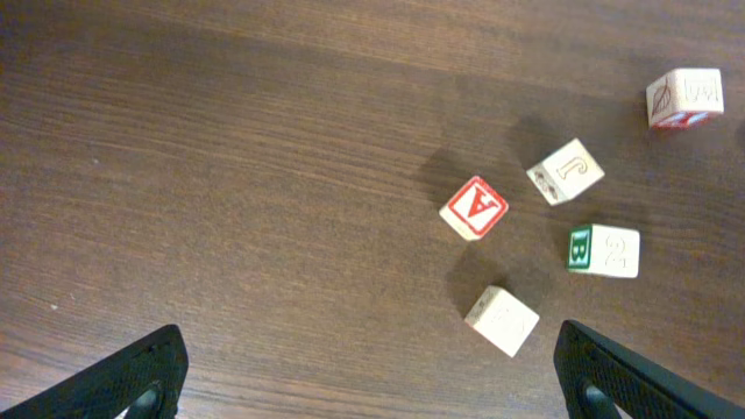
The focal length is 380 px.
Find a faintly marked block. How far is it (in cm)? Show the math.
Location: (501, 318)
Edge pixels: (487, 339), (517, 299)
Size in the image = √((517 − 487)² + (339 − 299)²) = 50 px
True size ≈ 3.1 cm
Distance = focal length × true size / size in the image = 380 × 3.1 / 50 = 23.6 cm
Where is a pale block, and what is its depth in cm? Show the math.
Location: (477, 207)
Edge pixels: (455, 230), (492, 190)
Size in the image = √((492 − 455)² + (230 − 190)²) = 54 px
True size ≈ 3.7 cm
Distance = focal length × true size / size in the image = 380 × 3.7 / 54 = 26.0 cm
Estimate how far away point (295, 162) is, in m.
0.28
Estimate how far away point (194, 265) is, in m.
0.27
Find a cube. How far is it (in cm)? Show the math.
Location: (683, 94)
Edge pixels: (685, 69), (685, 128)
Size in the image = 128 − 69 = 59 px
True size ≈ 4.2 cm
Distance = focal length × true size / size in the image = 380 × 4.2 / 59 = 27.1 cm
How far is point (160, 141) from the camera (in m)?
0.28
